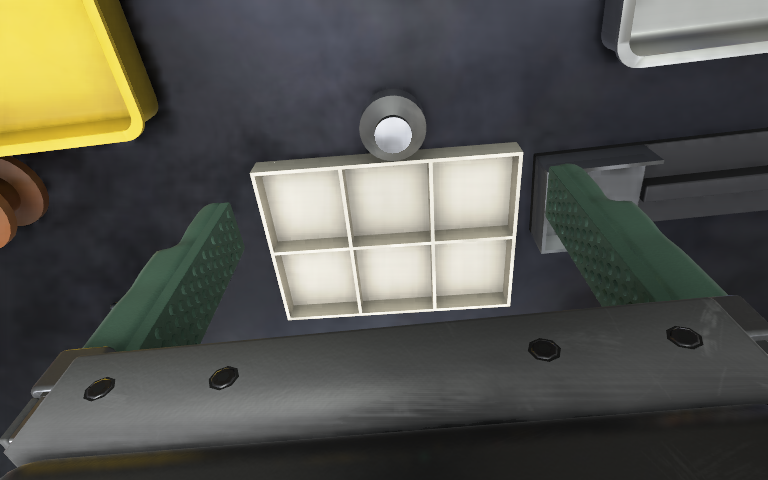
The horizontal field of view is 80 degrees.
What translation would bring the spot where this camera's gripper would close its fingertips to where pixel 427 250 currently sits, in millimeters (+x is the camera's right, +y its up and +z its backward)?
(40, -21, -270)

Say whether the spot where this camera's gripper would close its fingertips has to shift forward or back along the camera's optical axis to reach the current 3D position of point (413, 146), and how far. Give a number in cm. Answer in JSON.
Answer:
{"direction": "forward", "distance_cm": 19.3}

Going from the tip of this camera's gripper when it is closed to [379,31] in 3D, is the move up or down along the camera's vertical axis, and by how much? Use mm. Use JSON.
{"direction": "up", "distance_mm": 142}

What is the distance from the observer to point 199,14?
12.89 inches

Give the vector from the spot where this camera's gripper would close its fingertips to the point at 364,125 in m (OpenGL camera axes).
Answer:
(-0.017, 0.076, -0.185)

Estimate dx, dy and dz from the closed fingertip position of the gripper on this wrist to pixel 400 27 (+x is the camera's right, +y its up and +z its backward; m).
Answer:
(0.010, 0.144, -0.169)

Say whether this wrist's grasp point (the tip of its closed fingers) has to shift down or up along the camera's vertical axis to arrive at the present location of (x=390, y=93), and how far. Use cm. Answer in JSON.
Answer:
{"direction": "up", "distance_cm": 10.0}

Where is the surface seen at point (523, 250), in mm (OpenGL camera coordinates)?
(134, -10, -437)

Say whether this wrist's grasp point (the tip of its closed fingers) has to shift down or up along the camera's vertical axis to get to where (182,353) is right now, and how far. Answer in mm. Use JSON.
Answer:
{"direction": "down", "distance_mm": 31}

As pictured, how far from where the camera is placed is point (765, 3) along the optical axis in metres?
0.321

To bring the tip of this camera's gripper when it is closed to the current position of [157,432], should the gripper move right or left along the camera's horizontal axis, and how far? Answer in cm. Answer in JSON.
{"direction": "left", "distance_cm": 3.4}

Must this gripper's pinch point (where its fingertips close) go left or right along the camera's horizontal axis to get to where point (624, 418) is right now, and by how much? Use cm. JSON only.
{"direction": "right", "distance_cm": 2.9}

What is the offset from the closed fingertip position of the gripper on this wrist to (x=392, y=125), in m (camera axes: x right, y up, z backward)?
(0.004, 0.073, -0.173)

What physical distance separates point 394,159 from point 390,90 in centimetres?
5.3

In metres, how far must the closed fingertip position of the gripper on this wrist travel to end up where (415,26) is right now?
0.223

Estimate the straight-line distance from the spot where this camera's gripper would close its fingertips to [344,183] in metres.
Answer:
0.222

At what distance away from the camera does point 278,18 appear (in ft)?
1.079

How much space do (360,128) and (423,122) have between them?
49 mm

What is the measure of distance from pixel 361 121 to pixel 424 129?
0.049 meters

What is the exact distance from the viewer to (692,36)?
327 millimetres
